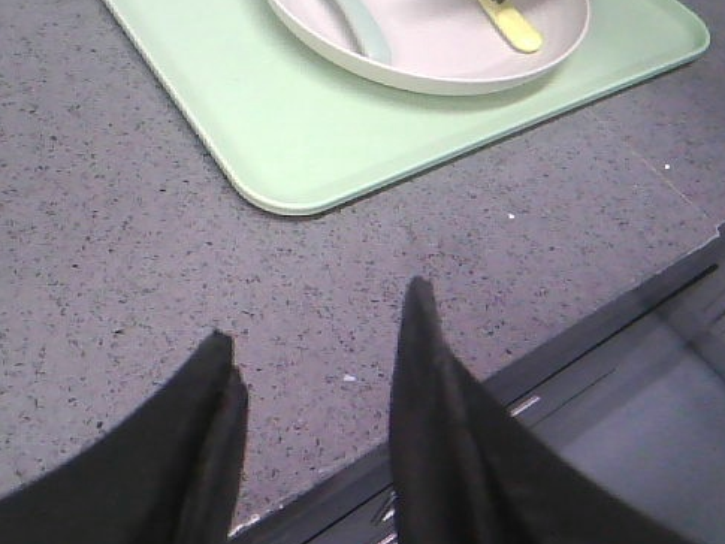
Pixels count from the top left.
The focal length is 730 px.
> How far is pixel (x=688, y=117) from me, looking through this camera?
47.6 cm
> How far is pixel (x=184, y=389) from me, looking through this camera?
10.0 cm
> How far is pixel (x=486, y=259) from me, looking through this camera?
37.8 cm
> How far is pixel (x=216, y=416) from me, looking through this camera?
10.2 cm
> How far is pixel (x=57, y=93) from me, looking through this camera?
38.5 cm
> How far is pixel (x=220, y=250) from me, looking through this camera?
34.9 cm
